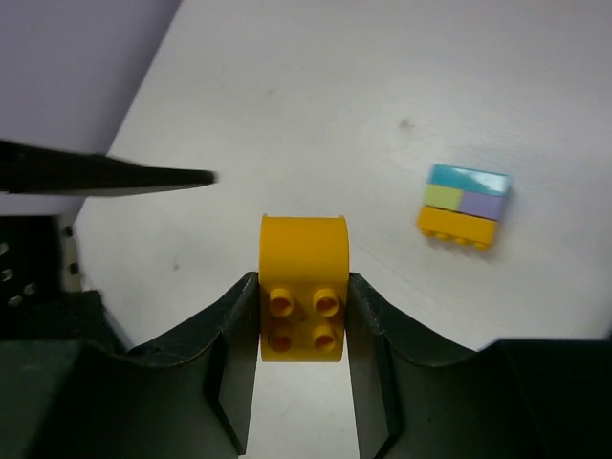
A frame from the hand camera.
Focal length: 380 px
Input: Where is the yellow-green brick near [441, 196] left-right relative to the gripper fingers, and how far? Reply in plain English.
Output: Seen from the wrist camera, the yellow-green brick near [441, 196] is offset from the fingertips by 4.7 in right.
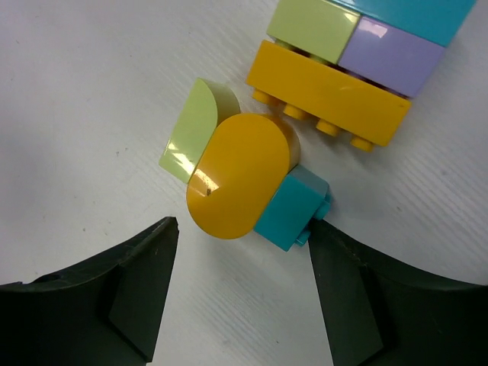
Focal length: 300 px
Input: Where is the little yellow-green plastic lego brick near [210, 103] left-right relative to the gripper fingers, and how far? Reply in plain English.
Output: Seen from the wrist camera, the little yellow-green plastic lego brick near [210, 103] is offset from the fingertips by 0.5 in left.
